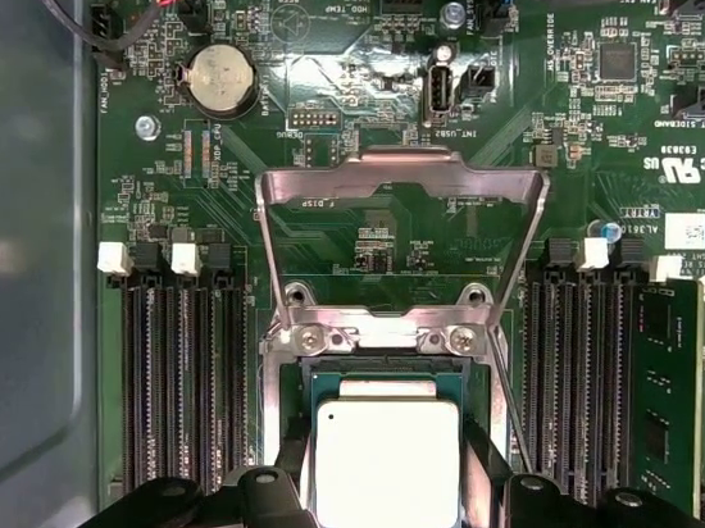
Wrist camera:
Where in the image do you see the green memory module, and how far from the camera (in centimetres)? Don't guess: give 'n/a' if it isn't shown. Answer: (665, 391), 13.8 cm
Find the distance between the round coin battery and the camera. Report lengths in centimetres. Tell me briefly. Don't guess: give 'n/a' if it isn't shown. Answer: About 15.2 cm from the camera.
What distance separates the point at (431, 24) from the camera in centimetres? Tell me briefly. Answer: Estimated at 15.7 cm.
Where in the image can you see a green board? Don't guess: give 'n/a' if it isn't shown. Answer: (372, 96)
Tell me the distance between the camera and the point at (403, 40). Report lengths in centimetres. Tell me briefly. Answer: 15.7 cm, roughly.
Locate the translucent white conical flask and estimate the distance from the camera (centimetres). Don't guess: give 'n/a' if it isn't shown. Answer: n/a
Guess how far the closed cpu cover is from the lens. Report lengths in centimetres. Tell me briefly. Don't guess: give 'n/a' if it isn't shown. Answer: n/a
